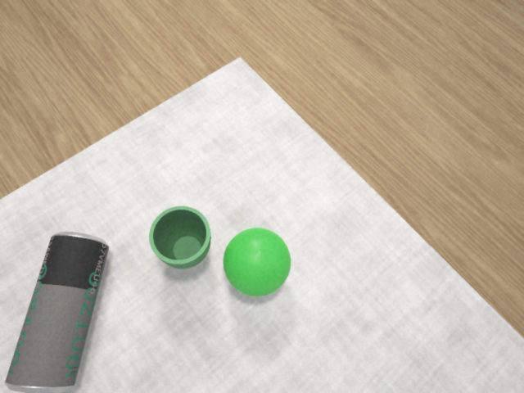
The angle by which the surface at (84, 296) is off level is 60°.
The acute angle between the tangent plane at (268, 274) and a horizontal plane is 37°.
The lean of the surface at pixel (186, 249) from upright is 90°.
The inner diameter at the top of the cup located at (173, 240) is 1.9 inches.
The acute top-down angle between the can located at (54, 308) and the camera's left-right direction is 85°.
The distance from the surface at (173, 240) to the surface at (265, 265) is 4.6 inches.
